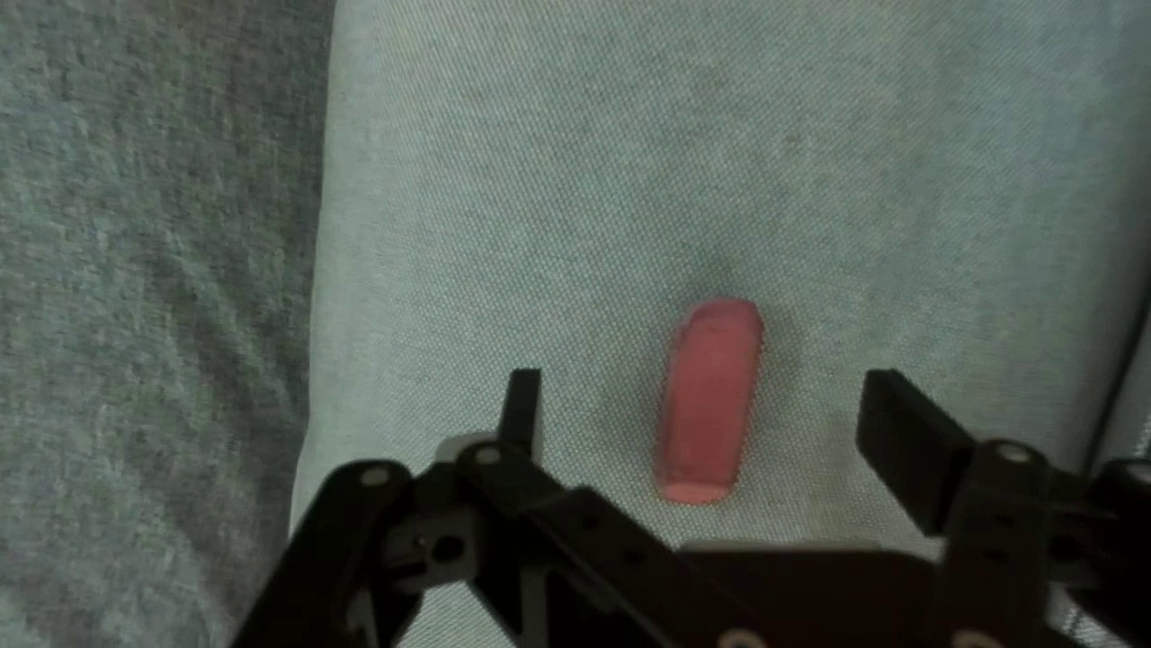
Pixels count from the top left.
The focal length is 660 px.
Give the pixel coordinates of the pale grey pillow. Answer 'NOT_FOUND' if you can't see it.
(504,181)
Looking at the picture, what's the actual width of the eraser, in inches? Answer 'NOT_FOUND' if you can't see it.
0.9 inches
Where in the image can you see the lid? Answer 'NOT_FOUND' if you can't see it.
NOT_FOUND
